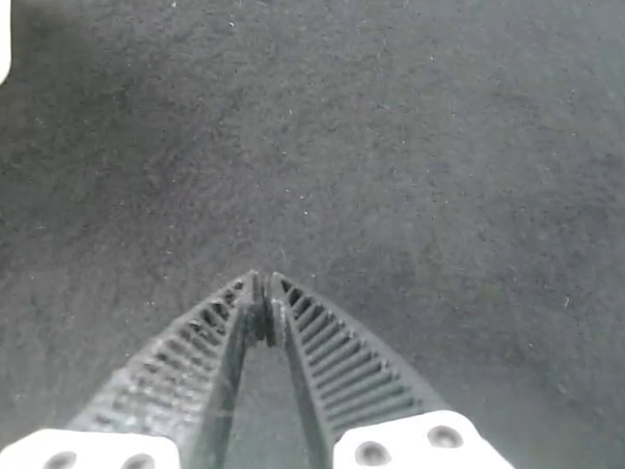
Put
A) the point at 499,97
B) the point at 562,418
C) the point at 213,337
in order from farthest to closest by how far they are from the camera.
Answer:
the point at 499,97 → the point at 562,418 → the point at 213,337

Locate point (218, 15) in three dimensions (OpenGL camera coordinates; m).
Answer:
(-0.043, 0.100, -0.214)

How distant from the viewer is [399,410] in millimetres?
87

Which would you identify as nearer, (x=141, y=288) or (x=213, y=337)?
(x=213, y=337)

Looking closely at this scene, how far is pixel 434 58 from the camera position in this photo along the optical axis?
0.206 m

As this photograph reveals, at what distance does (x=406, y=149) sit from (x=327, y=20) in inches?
2.89

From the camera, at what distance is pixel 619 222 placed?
0.181 meters

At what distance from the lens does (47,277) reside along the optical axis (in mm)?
174

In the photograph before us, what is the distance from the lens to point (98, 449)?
73 mm

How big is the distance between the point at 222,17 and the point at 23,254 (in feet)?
0.433

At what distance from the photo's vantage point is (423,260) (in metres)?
0.177

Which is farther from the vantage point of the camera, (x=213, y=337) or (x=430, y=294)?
(x=430, y=294)

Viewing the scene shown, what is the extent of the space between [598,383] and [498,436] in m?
0.039

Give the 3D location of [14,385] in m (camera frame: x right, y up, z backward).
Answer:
(-0.103, -0.052, -0.162)

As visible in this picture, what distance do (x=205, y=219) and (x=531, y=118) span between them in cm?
13.9

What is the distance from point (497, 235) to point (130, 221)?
0.141 m

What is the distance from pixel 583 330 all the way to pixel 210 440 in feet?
0.460

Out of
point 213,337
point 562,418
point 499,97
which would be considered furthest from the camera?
point 499,97

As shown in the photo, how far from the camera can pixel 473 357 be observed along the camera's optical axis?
16.6 centimetres

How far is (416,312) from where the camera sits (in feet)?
0.561

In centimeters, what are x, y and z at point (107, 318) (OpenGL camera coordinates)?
(-7.4, -3.0, -17.0)

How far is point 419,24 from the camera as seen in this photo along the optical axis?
0.695 ft
